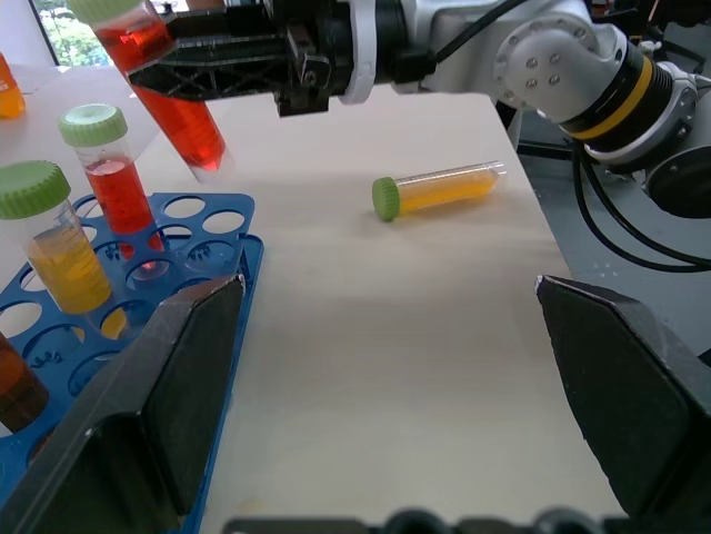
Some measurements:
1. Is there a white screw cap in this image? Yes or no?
no
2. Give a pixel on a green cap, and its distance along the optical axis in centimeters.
386,199, 36 centimeters
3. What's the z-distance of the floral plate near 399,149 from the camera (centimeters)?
The camera can't see the floral plate from here.
